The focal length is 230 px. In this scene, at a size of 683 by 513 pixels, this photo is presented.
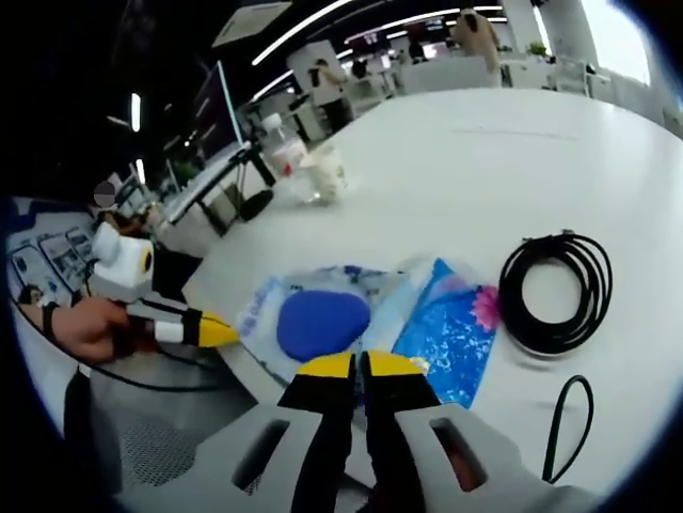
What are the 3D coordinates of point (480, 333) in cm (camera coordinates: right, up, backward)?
(9.9, -6.3, -14.5)

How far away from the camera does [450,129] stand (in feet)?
1.387

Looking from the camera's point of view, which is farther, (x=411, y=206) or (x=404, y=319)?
(x=411, y=206)

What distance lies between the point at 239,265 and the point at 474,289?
357 millimetres

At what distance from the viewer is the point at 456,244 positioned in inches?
8.45

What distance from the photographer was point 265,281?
0.295 m

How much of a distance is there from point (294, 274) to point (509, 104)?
0.739 meters

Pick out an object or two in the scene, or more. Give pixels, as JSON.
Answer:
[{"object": "coiled black cable", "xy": [555, 289]}]

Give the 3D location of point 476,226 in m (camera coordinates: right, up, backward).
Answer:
(0.135, 0.027, -0.219)

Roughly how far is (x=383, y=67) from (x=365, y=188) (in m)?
3.624

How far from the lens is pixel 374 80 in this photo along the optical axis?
87.64 inches

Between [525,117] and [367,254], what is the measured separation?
1.761 feet

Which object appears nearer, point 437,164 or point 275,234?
point 437,164

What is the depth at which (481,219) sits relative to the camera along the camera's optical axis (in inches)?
8.72

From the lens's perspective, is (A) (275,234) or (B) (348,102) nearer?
(A) (275,234)

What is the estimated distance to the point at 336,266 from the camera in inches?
10.28

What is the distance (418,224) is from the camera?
10.13 inches

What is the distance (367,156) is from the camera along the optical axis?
18.44 inches
